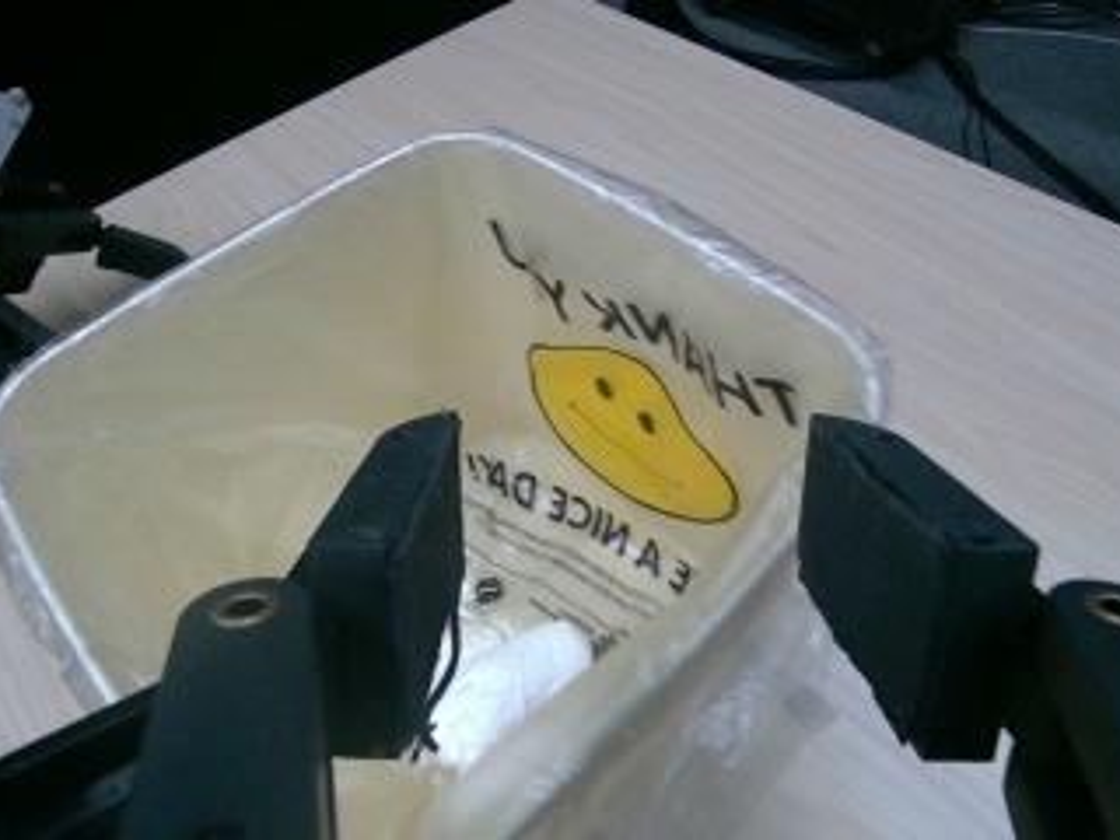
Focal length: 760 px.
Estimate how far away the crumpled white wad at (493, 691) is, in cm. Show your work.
Physical span ~ 5.6 cm
Edges: (439, 735), (572, 627)
Span in the image = sqrt((572 - 439)**2 + (735 - 627)**2) = 171 px
Distance = focal length * physical span / span in the image = 760 * 5.6 / 171 = 24.9 cm
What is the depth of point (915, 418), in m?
0.329
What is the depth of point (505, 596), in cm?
28.6
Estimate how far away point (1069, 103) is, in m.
1.516
